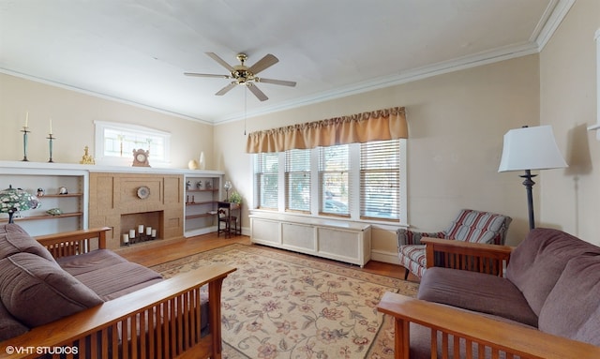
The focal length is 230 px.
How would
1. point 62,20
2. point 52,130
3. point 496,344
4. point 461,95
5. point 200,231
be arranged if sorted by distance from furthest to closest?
point 200,231 > point 52,130 > point 461,95 > point 62,20 > point 496,344

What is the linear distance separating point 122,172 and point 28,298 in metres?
3.63

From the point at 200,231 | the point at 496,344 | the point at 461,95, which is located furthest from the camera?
the point at 200,231

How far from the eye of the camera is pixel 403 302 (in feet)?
3.51

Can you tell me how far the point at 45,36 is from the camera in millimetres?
2383

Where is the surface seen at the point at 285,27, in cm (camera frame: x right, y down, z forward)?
(-14, -146, 224)

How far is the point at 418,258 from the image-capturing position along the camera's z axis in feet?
7.81

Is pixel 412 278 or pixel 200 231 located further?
pixel 200 231

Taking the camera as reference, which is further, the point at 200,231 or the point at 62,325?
the point at 200,231

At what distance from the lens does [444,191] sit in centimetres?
296

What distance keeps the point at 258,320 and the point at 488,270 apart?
6.70ft

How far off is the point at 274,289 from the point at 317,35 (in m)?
2.71

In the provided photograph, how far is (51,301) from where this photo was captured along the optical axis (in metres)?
0.91

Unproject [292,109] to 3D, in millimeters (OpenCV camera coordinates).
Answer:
(-130, -1297, 4305)

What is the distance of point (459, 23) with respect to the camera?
2201 mm

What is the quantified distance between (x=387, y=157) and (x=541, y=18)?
195 centimetres

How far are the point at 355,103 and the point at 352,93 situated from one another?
0.57ft

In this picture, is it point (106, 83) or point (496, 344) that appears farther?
point (106, 83)

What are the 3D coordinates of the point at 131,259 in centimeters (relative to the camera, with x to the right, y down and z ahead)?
(-256, 121, 355)

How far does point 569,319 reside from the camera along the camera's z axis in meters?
0.97

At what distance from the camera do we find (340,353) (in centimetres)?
162

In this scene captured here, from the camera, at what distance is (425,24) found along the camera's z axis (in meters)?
2.21

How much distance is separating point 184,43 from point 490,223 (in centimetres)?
369
